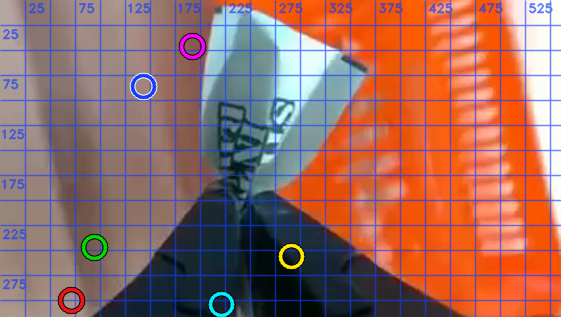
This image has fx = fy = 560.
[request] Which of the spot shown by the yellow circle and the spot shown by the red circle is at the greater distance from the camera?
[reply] the spot shown by the red circle
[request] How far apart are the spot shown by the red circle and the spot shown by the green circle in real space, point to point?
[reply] 0.020 m
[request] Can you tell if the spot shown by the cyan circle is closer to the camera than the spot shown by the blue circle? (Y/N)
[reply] Y
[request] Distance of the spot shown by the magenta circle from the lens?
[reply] 0.214 m
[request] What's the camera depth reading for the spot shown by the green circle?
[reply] 0.199 m
